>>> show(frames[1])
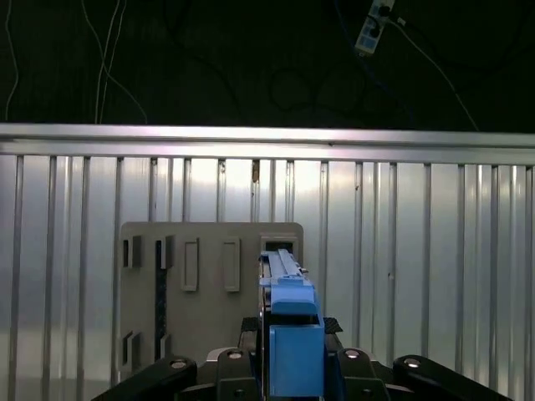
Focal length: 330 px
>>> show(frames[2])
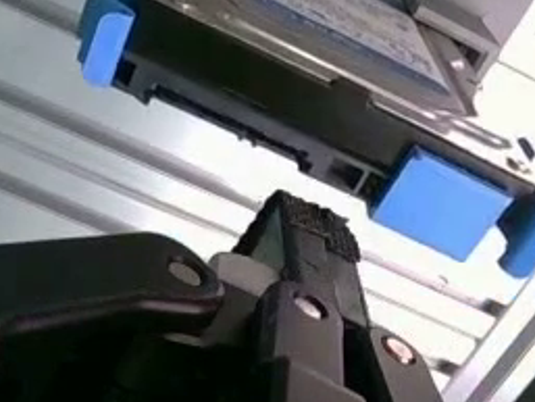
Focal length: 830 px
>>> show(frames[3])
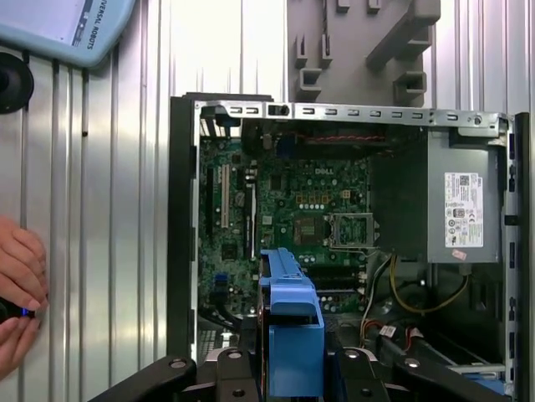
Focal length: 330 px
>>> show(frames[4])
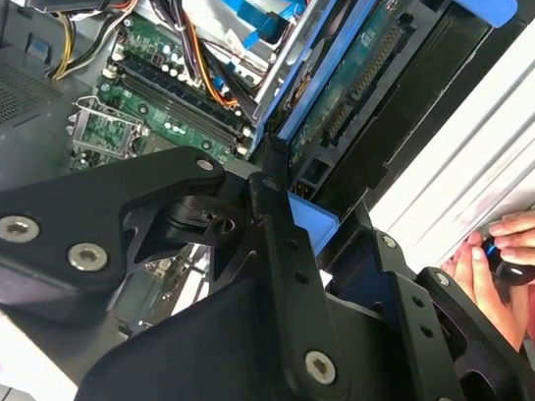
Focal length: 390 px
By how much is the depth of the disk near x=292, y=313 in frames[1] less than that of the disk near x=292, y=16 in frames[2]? 8.7cm.
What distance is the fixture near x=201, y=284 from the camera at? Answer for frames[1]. 37.1cm.
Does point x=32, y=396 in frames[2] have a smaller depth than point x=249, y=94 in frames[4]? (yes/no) Yes.
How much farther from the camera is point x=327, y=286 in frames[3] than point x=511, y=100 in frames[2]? 12.0cm.
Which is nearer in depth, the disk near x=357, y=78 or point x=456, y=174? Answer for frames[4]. The disk near x=357, y=78.
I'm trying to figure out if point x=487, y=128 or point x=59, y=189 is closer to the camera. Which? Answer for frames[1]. Point x=59, y=189.
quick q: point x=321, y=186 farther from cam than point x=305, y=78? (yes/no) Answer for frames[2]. Yes.
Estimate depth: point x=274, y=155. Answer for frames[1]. 38.4cm.
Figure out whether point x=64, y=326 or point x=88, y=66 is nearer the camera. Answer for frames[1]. Point x=64, y=326.
